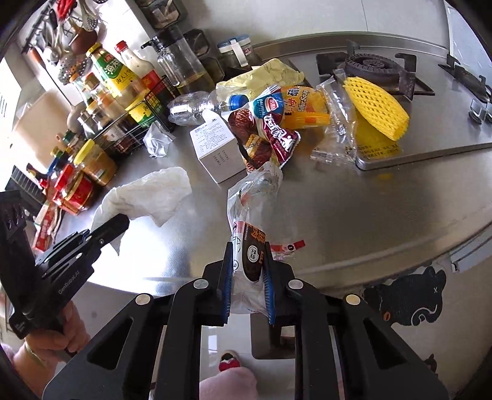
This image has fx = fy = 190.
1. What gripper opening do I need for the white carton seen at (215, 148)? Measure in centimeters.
That'd be about 4.3 cm.
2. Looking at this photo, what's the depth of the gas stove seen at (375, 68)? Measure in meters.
The depth is 0.197 m.
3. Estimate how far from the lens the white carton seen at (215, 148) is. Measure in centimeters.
I'd estimate 18.3 cm.
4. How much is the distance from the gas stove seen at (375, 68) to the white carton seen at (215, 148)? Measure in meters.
Approximately 0.298 m.
